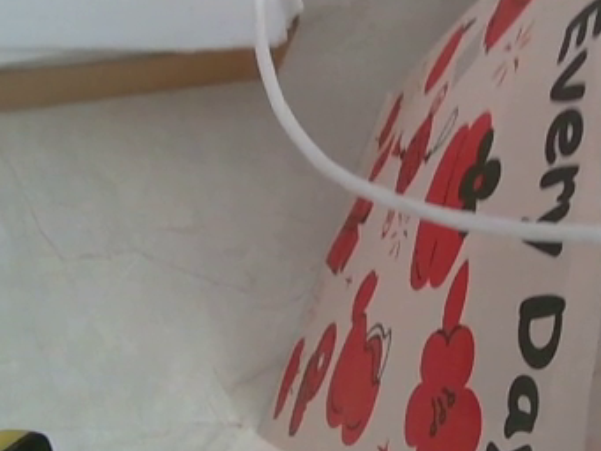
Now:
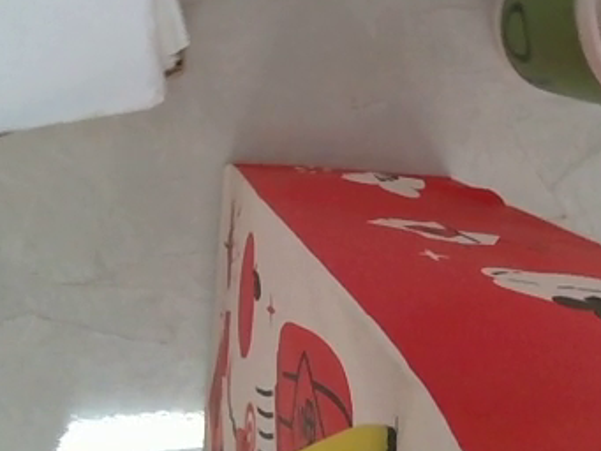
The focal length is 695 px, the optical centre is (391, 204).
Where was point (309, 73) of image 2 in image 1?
[370, 86]
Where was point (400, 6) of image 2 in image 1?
[436, 47]
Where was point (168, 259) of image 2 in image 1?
[255, 217]
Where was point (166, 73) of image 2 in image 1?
[287, 28]
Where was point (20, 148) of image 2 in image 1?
[149, 115]
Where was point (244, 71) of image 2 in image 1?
[322, 79]
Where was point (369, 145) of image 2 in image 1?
hidden
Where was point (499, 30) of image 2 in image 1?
hidden
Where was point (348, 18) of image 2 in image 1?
[398, 51]
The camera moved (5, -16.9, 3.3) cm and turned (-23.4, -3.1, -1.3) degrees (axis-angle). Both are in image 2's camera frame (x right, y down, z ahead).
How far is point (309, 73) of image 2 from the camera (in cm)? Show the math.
In image 1: (370, 86)
Lens distortion: small
Without the rotation = (370, 86) rotated by (23.4, 3.1, 1.3) degrees = (415, -248)
Parallax in y = -248 - 73 = -321 px
Pixels from centre = -248 - 204 = -452 px
Depth = (focal length × move down - pixels from centre × move ahead) / parallax = (695 × (-16.9) - (-452) × 3.3) / (-321) = (-11745.5 - (-1491.6)) / (-321) = -10253.9 / (-321) = 31.9 cm
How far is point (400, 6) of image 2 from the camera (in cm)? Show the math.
In image 1: (436, 47)
Lens distortion: small
Without the rotation = (436, 47) rotated by (23.4, 3.1, 1.3) degrees = (496, -304)
Parallax in y = -304 - 6 = -310 px
Pixels from centre = -304 - 204 = -508 px
Depth = (focal length × move down - pixels from centre × move ahead) / parallax = (695 × (-16.9) - (-508) × 3.3) / (-310) = (-11745.5 - (-1676.4)) / (-310) = -10069.1 / (-310) = 32.5 cm
